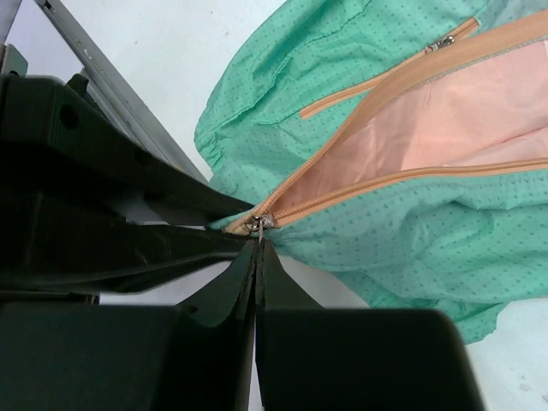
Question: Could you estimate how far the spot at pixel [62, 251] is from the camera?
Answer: 3.8 inches

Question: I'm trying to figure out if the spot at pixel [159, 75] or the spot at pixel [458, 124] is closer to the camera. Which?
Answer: the spot at pixel [458, 124]

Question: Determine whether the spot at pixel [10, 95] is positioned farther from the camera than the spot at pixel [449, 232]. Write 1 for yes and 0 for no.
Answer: 0

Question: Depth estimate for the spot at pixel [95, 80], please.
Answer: 18.2 inches

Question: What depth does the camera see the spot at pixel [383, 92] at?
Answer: 9.6 inches

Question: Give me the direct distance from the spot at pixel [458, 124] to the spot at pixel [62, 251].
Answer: 10.1 inches

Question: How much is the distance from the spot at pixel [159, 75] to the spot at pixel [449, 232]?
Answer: 14.4 inches

